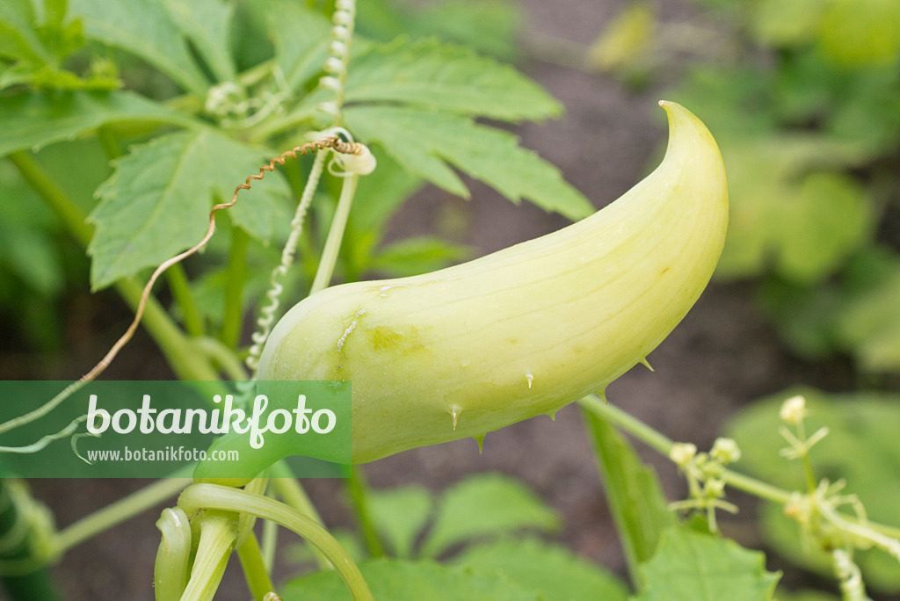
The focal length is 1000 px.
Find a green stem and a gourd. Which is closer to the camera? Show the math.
Green stem: pixel (123, 286), depth ~ 13.4 cm
Gourd: pixel (518, 314), depth ~ 8.7 cm
Depths: 8.7 < 13.4
Answer: gourd
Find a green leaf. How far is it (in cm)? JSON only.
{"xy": [466, 155], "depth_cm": 13.5}
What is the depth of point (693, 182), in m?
0.089
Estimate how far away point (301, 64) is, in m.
0.147
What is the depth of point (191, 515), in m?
0.091
